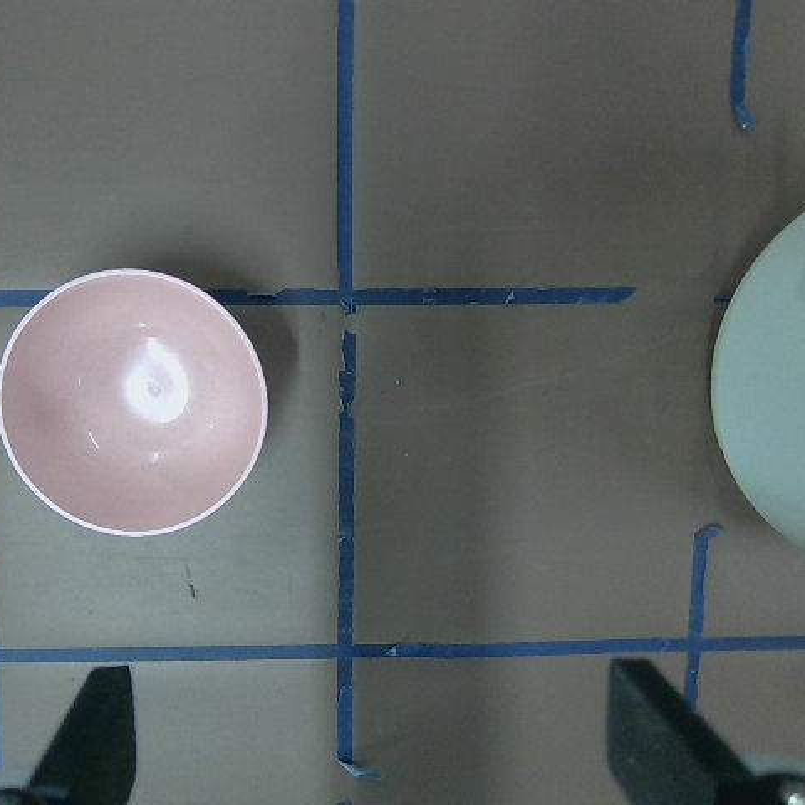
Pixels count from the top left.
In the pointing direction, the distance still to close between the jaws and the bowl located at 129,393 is 33.6 centimetres.
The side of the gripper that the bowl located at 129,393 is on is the left.
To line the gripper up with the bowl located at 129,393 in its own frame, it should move 12.3 centimetres to the left and 3.0 centimetres up.
